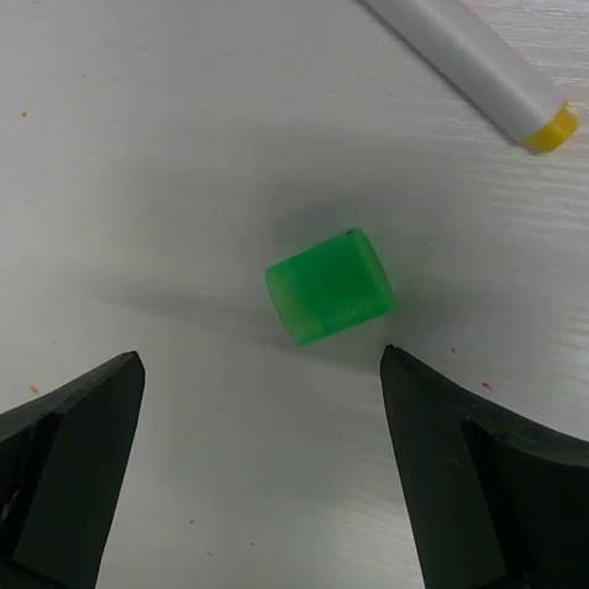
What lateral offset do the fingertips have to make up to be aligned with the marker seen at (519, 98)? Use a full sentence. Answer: With respect to the gripper tips, the lateral displacement of the marker seen at (519, 98) is 6.1 cm to the right.
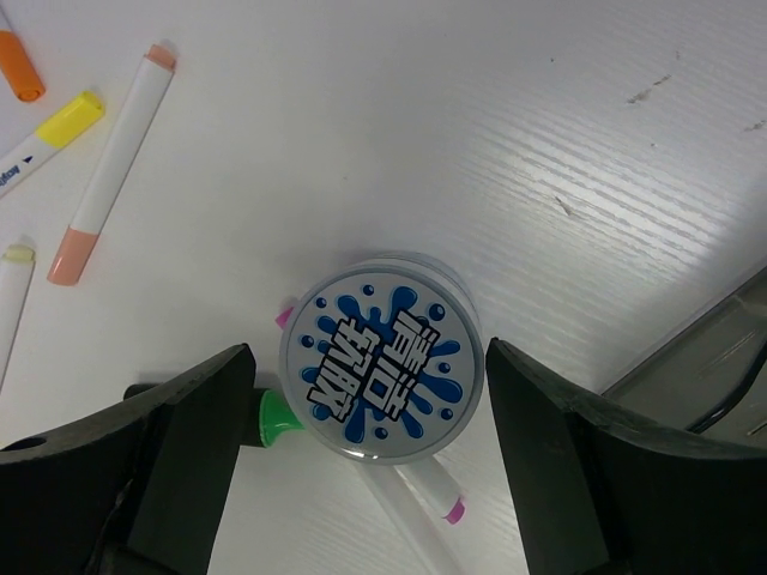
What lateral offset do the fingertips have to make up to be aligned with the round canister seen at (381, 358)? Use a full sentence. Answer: With respect to the gripper tips, the lateral displacement of the round canister seen at (381, 358) is 0.4 cm to the right.
